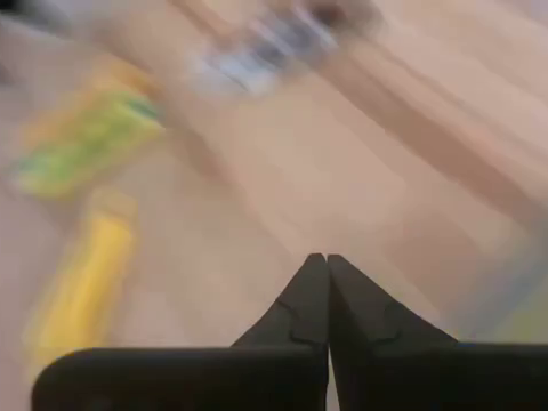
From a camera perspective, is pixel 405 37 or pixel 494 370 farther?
pixel 405 37

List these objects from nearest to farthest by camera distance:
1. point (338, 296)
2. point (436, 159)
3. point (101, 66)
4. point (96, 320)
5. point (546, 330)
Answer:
point (338, 296)
point (546, 330)
point (436, 159)
point (96, 320)
point (101, 66)

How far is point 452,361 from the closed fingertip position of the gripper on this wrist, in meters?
0.07

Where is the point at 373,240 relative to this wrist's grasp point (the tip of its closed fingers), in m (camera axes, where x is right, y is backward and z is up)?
(0.050, -0.129, -0.003)

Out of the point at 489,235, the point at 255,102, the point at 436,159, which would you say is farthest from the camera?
the point at 255,102

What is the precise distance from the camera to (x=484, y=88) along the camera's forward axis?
25.6 centimetres

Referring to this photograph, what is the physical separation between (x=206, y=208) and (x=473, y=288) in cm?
18.9

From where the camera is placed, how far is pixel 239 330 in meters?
0.24

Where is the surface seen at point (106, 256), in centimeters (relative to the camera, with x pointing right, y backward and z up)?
(-12.8, -28.8, -3.9)

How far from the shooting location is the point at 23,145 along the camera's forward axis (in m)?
0.38

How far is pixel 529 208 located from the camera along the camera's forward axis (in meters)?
0.22

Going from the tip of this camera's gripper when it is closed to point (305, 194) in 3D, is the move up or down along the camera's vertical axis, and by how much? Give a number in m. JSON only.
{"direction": "up", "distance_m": 0.027}

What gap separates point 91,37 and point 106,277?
283 millimetres

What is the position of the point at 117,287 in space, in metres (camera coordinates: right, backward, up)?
(-0.117, -0.280, -0.061)

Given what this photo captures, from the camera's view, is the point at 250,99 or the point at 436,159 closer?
the point at 436,159

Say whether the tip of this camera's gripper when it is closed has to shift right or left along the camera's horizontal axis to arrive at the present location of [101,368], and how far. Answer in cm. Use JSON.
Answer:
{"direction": "left", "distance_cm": 3.1}

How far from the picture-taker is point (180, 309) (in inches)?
10.20

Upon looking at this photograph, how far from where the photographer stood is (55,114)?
380 mm

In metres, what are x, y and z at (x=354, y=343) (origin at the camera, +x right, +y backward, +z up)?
(0.016, -0.070, -0.026)

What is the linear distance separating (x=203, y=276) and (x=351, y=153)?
13.7 centimetres

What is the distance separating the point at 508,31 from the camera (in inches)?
10.52

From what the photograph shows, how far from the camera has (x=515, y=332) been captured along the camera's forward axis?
0.640 feet

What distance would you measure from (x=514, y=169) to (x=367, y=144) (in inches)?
3.78

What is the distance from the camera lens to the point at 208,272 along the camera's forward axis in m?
0.26

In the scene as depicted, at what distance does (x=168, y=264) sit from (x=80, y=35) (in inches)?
12.01

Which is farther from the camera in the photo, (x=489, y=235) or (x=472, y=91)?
(x=472, y=91)
